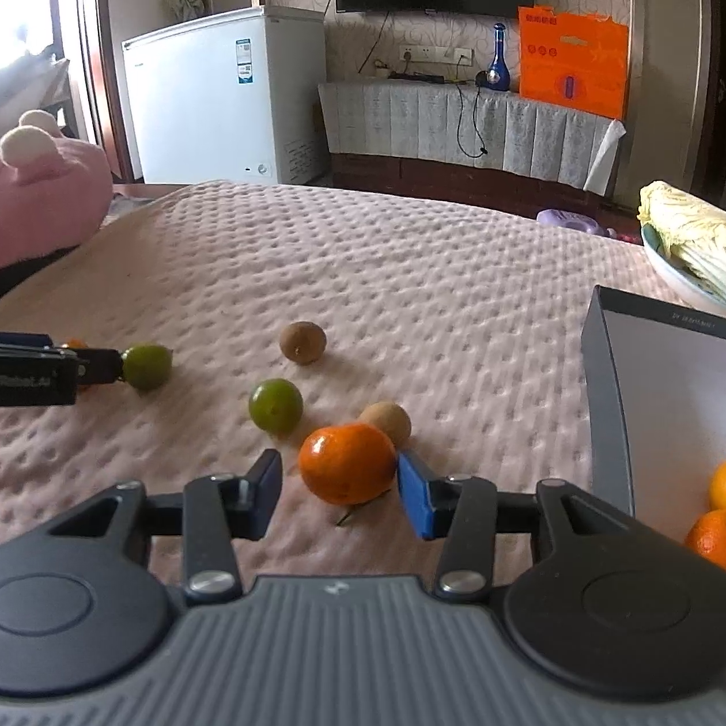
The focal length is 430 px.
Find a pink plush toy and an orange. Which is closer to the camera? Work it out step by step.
Pink plush toy: pixel (36, 193), depth: about 32.0 cm
Orange: pixel (349, 461), depth: about 15.6 cm
Comparison: 15.6 < 32.0
Closer: orange
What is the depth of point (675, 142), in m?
1.27
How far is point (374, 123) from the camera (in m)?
1.56
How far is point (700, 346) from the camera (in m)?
0.21
